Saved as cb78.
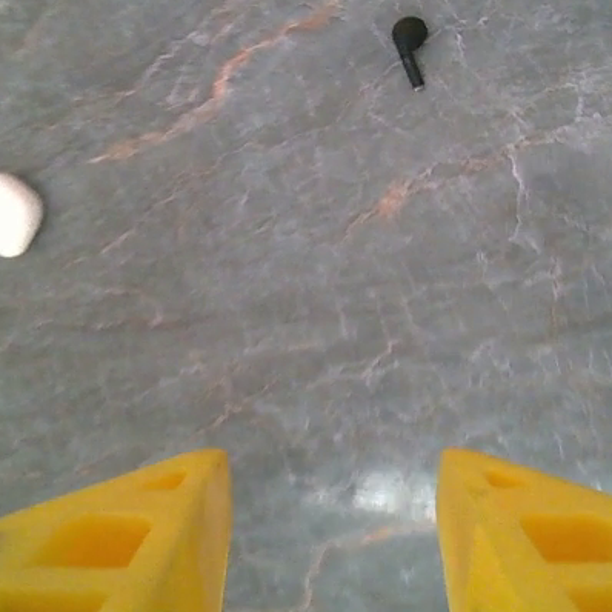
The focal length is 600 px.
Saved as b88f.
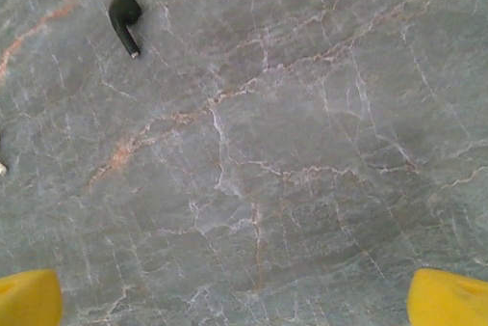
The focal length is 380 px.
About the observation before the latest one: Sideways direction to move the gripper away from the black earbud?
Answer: Left.
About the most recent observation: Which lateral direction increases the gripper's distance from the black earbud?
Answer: Right.
